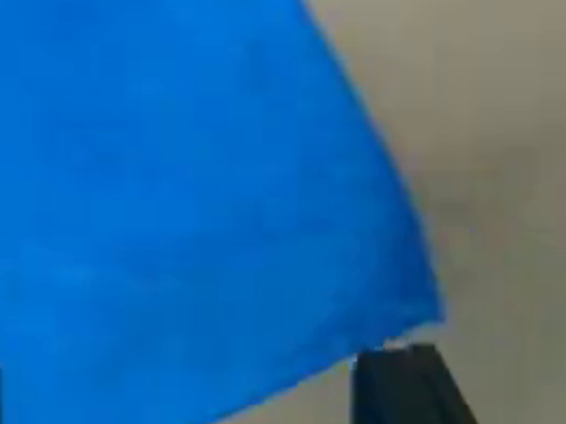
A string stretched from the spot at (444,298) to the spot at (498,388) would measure 1.7 inches.
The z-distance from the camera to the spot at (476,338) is 12.5 inches.
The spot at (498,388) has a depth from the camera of 12.8 inches.
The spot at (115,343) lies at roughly 12.2 inches from the camera.
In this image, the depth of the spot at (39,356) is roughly 12.2 inches.
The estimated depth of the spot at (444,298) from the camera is 12.3 inches.
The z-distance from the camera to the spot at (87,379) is 12.4 inches.
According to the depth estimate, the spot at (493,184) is 11.9 inches from the camera.
